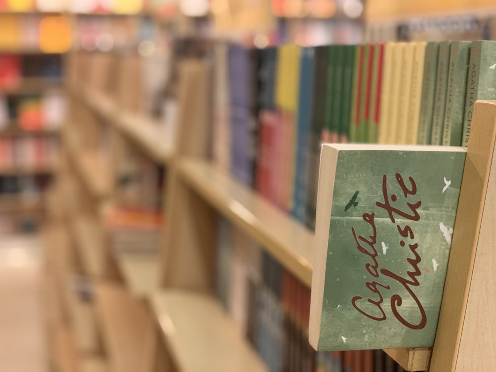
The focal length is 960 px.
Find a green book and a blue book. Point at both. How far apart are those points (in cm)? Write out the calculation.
Green book: pixel (382, 243), depth ≈ 65.9 cm
Blue book: pixel (303, 132), depth ≈ 97.1 cm
Offset across the image ≈ 10.1 cm
Depth offset = 97.1 − 65.9 = 31.2 cm
Straight-line distance = √(offset across the image² + depth offset²) = √(10.1² + 31.2²) = 32.8 cm
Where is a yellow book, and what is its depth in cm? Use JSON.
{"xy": [415, 93], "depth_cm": 75.4}
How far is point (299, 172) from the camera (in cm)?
98.5
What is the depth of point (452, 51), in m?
0.707
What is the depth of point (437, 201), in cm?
65.9
